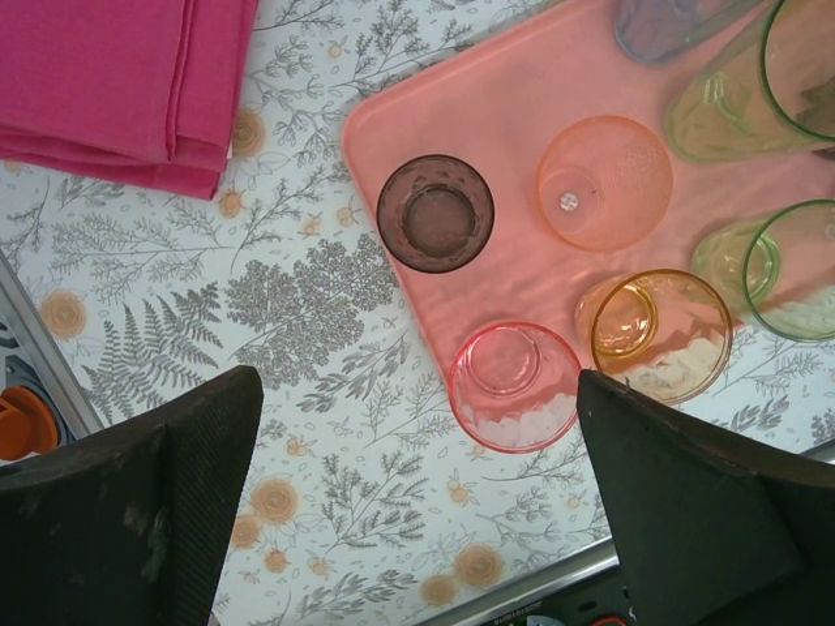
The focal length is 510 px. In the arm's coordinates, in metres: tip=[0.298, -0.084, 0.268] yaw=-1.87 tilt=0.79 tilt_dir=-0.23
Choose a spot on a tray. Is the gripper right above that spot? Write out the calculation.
Tray: at (496, 118)
Where the gripper would land: (442, 311)
Error right in the image ≈ 0.040 m
Error up in the image ≈ 0.147 m
Image right, in the arm's axes = (cos(yaw), sin(yaw)) = (cos(-1.87), sin(-1.87)) = (-0.295, -0.956)
Image up, in the arm's axes = (-sin(yaw), cos(yaw)) = (0.956, -0.295)
Move = error right * image right + error up * image up = 0.040 * (-0.295, -0.956) + 0.147 * (0.956, -0.295) = (0.129, -0.082) m
Target = tip + move = (0.298, -0.084) + (0.129, -0.082) = (0.427, -0.166) m
Distance to move = sqrt(0.129^2 + (-0.082)^2) = 0.153 m
Lined up (within 0.02 m)? 0.153 >= 0.02, so no
